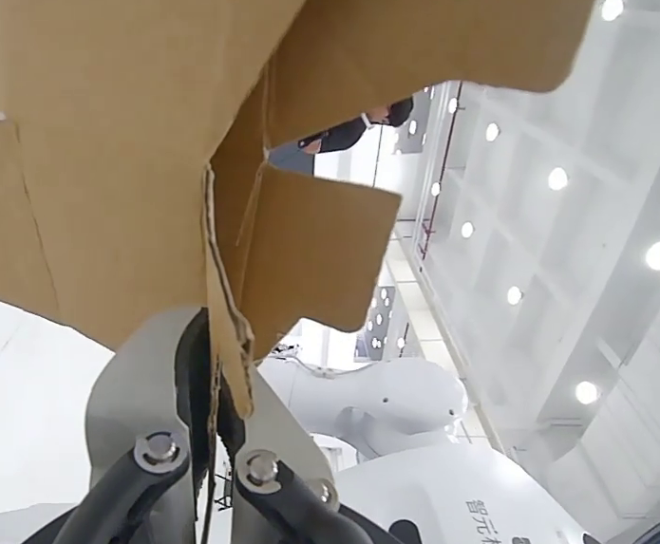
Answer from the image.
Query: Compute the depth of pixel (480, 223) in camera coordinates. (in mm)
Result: The depth is 7742 millimetres.
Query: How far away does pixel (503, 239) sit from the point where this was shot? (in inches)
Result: It's about 287.2 inches away.
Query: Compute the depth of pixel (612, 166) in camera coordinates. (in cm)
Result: Estimated at 579.5 centimetres.
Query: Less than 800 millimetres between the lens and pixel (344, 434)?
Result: Yes.
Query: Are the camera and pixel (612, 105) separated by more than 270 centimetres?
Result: Yes.
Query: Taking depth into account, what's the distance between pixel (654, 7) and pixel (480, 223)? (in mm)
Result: 3151 millimetres
